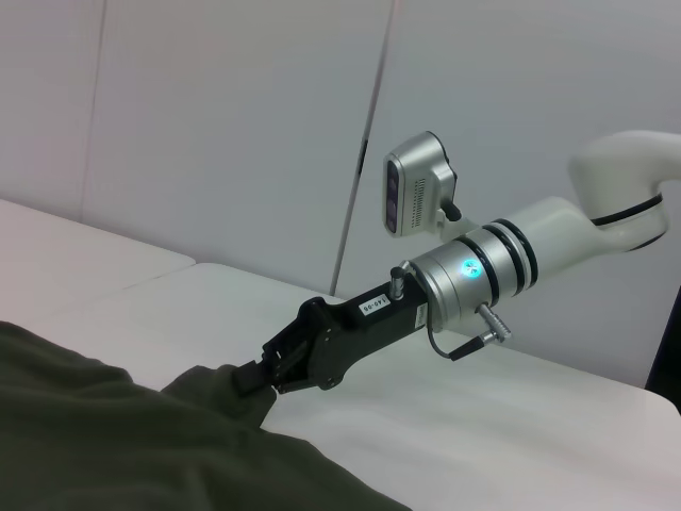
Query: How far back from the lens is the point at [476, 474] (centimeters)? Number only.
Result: 47.9
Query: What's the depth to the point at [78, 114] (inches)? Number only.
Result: 36.1
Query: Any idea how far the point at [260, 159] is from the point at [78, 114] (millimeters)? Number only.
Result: 280
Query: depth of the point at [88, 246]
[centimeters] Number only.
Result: 83.9
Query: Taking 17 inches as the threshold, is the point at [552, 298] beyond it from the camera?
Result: Yes.
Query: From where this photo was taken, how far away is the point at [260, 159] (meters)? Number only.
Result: 0.850
